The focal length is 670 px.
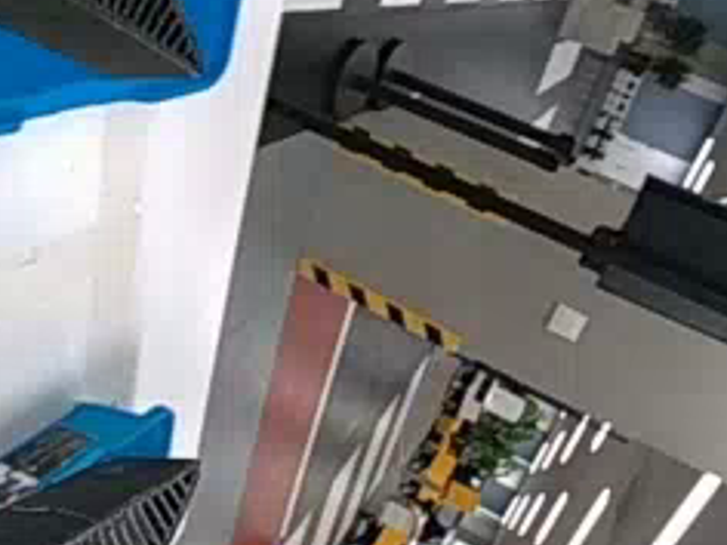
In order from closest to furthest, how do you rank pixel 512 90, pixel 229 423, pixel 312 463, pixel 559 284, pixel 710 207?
pixel 710 207 < pixel 559 284 < pixel 229 423 < pixel 312 463 < pixel 512 90

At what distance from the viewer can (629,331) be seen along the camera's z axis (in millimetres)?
2458

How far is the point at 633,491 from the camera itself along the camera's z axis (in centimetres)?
652.8

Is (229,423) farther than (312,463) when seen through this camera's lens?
No

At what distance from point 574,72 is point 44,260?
30.266ft

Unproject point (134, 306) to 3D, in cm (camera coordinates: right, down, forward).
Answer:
(-21.1, 3.2, 65.1)

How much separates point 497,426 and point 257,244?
30.775ft

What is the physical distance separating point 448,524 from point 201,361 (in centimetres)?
1017.6

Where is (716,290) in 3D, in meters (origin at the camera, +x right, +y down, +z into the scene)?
(0.879, 0.047, 1.565)

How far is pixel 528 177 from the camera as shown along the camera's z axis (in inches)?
110.57

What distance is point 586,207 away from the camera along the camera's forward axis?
8.846ft

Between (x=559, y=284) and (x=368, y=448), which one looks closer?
(x=559, y=284)

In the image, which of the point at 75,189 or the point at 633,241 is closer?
the point at 75,189

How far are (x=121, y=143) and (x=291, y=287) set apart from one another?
2.583 m

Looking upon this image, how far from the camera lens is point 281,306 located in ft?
10.206

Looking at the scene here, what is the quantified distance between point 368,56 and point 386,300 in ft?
3.333

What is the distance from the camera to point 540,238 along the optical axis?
98.33 inches

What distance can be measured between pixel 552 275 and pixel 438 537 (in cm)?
844.2

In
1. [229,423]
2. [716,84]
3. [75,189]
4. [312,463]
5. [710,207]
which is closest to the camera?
[75,189]

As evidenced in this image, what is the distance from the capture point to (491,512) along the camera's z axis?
10.411 metres

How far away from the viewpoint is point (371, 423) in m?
6.436

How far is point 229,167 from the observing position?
688 millimetres

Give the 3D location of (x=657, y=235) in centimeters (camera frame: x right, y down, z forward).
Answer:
(75.2, -9.5, 162.3)
